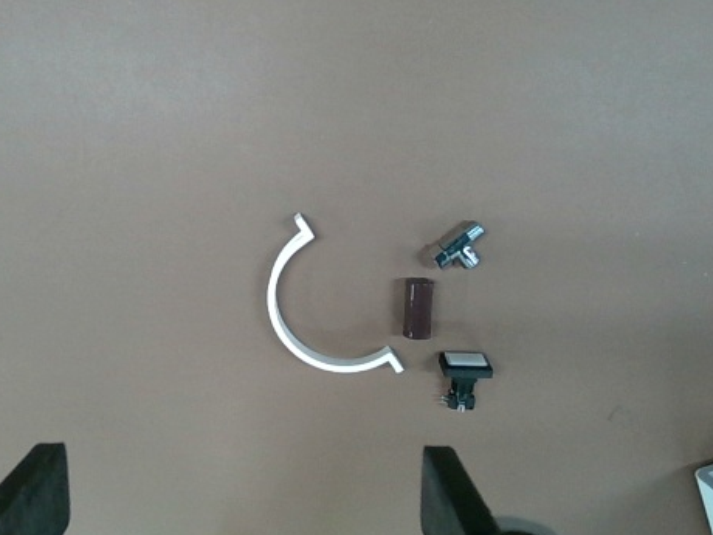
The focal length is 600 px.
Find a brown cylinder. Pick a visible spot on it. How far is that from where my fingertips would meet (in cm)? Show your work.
Where the fingertips would meet: at (244, 480), depth ≈ 16.4 cm
Brown cylinder: at (417, 327), depth ≈ 62.6 cm
Ahead = object depth - fingertip depth = 62.6 - 16.4 = 46.2 cm
Right of the fingertips ≈ 15.1 cm
Down from the fingertips ≈ 1.6 cm
Straight-line distance = √(ahead² + right² + down²) = √(46.2² + 15.1² + 1.6²) = 48.6 cm
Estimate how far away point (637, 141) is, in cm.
60.4
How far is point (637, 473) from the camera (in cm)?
66.9
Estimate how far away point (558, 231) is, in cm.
62.5
